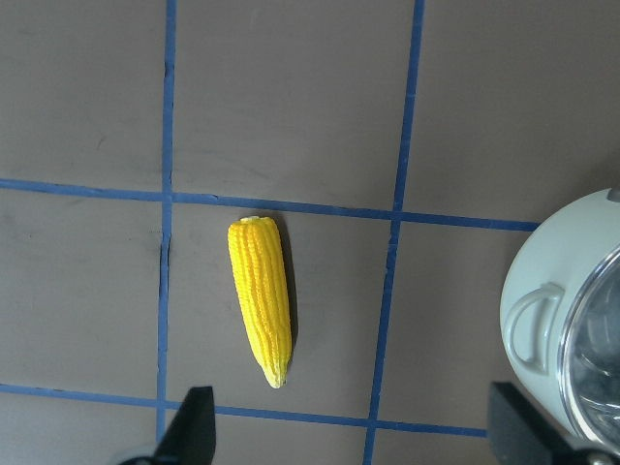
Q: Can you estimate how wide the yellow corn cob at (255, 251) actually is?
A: 48mm
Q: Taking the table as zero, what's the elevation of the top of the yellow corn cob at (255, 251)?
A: 47mm
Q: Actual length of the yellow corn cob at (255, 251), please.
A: 181mm
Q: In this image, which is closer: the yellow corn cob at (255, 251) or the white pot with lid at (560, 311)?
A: The white pot with lid
